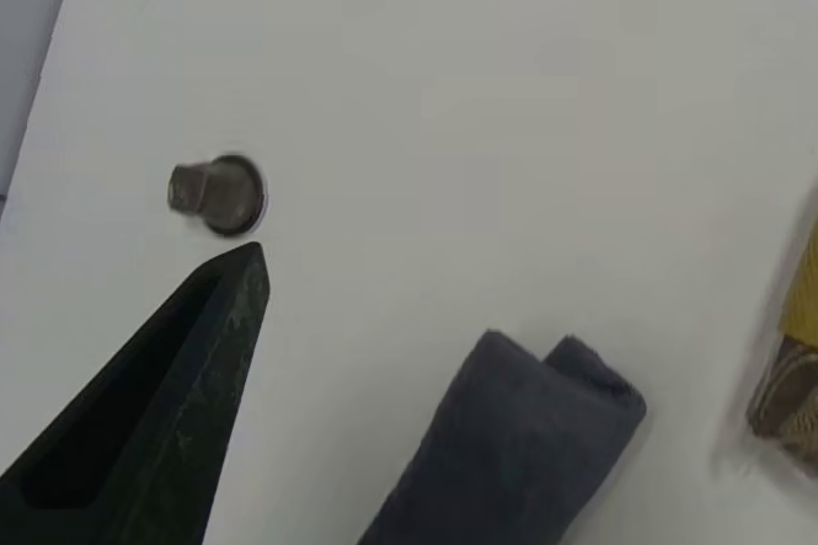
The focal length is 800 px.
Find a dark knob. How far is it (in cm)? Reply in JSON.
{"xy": [220, 194], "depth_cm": 32.2}
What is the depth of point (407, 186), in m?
0.309
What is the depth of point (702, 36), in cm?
26.2
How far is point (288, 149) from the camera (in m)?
0.333
